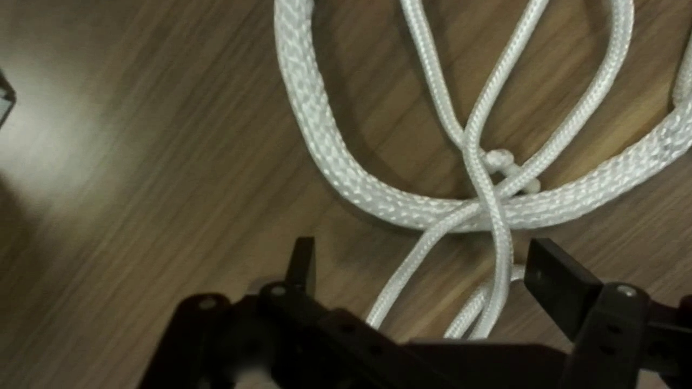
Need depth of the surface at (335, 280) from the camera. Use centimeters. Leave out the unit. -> 18.2
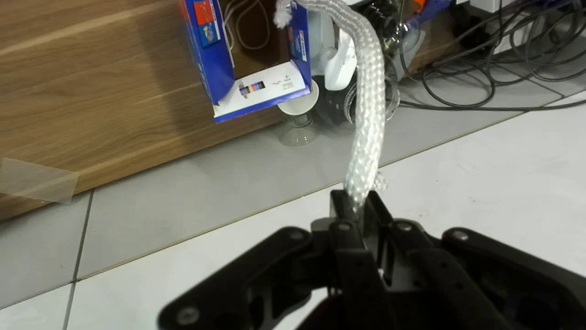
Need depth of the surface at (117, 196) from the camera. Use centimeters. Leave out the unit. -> 77.9
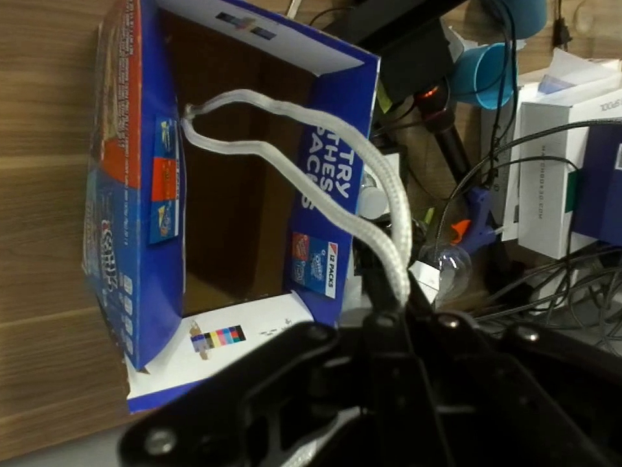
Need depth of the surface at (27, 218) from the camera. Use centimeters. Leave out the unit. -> 45.7
